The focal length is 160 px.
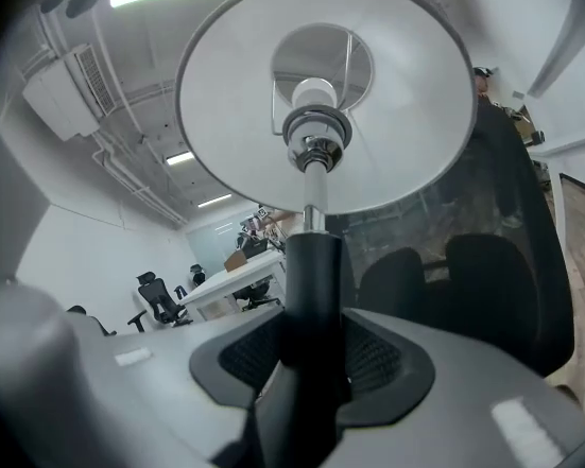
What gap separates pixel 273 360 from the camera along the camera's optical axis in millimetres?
86

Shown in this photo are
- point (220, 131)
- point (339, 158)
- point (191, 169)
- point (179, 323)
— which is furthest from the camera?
point (191, 169)

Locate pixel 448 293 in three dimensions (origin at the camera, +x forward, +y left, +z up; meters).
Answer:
(0.177, -0.244, -0.098)

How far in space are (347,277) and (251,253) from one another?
1.466 metres

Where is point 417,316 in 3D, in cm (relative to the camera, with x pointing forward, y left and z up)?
(20.8, -21.0, -14.6)

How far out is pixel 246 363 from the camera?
0.066 m

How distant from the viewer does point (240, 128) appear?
0.452ft

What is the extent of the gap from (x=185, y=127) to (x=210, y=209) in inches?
236.37

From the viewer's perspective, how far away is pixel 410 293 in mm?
228

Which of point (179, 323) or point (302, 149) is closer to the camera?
point (302, 149)

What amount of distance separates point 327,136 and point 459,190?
268 mm

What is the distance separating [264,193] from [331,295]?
4.81 inches

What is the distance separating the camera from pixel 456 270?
0.571 feet

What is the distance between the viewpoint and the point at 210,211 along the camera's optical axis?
5399 millimetres

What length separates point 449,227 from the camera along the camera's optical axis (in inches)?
7.54

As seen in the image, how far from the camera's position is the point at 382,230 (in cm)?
29.3

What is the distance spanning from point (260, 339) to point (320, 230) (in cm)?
7.0

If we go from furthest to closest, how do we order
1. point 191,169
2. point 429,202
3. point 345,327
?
point 191,169, point 429,202, point 345,327

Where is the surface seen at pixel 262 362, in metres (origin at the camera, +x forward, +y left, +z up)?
(0.077, 0.019, -0.072)

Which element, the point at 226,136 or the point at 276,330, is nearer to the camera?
the point at 276,330

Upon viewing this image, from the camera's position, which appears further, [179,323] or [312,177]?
[179,323]

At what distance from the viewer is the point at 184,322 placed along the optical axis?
256.4cm

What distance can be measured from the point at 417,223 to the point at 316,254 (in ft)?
0.846
